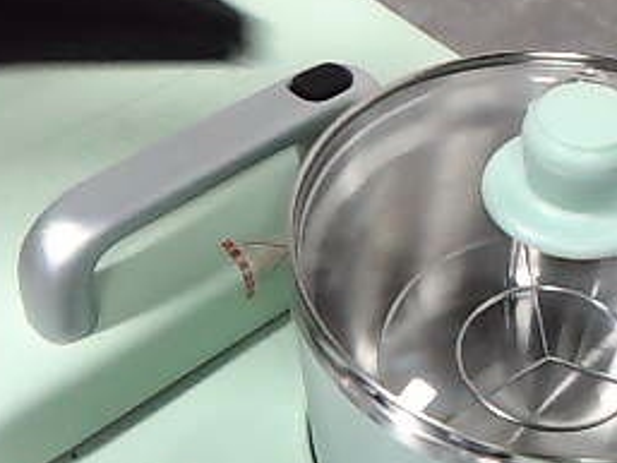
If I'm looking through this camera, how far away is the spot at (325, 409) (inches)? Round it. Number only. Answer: 12
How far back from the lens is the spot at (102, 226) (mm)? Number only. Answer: 340
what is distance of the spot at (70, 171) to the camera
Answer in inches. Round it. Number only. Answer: 16
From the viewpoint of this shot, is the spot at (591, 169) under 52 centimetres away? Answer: yes
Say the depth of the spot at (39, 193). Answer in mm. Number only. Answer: 400
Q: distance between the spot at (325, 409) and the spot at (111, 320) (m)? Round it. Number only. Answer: 0.09
